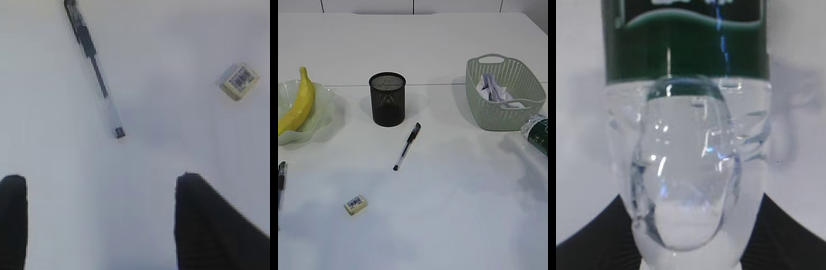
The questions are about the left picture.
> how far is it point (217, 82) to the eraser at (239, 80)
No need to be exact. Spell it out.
Two centimetres.
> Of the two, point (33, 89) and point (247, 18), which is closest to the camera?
Point (33, 89).
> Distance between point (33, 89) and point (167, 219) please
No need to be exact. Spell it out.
Seventeen centimetres.
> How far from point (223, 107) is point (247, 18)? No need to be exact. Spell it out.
Ten centimetres.
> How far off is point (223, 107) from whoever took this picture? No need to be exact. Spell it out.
Forty-four centimetres.
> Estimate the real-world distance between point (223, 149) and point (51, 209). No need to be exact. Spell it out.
Seventeen centimetres.
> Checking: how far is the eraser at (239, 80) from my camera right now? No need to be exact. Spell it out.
Forty-three centimetres.
